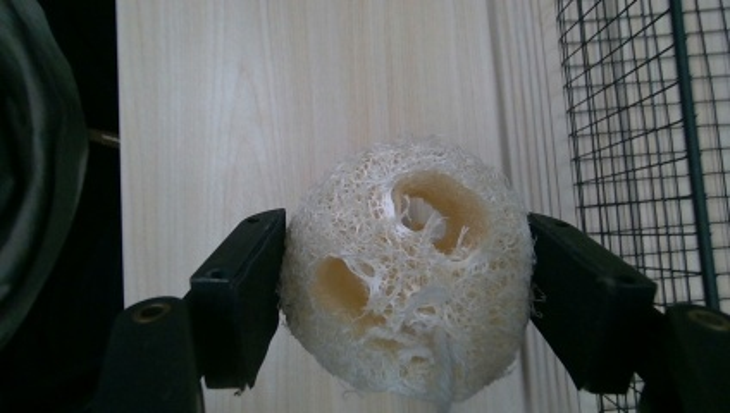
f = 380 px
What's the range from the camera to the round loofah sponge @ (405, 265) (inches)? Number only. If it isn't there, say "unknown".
3
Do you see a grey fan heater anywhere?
no
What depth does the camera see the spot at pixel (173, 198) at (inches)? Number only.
8
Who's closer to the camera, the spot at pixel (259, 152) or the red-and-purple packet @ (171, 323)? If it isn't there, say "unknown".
unknown
